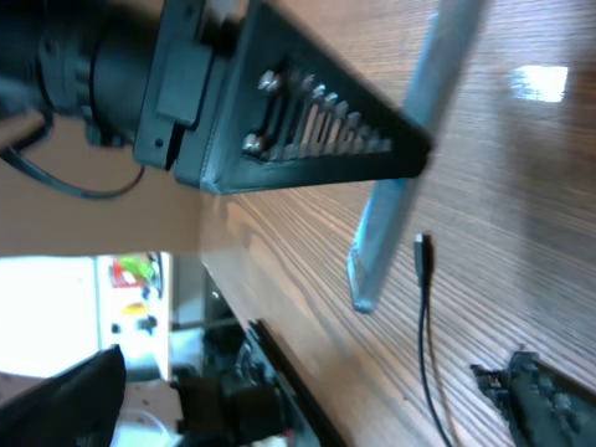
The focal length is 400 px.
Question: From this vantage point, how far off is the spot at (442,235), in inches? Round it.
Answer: 11

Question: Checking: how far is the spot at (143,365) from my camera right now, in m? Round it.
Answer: 2.56

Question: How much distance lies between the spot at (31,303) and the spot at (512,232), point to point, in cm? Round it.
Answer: 268

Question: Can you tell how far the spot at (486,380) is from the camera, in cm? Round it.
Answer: 25

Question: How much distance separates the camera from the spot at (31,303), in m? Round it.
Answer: 2.31

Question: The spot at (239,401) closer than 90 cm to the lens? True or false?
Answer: True.

